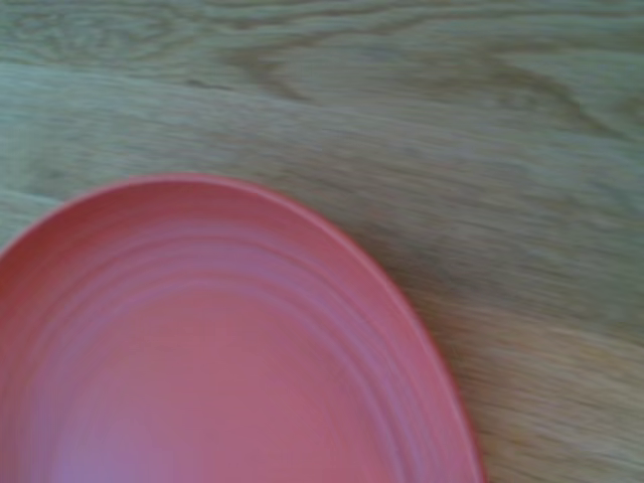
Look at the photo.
Can the camera see the plate right now? Answer yes or no.
=> Yes
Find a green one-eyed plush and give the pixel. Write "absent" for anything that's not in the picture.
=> absent
